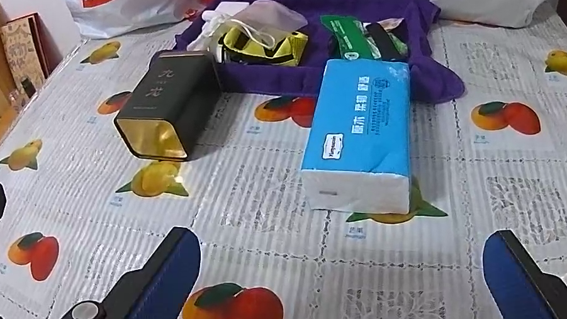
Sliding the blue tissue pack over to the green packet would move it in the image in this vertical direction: up.
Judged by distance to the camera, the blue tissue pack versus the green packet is closer.
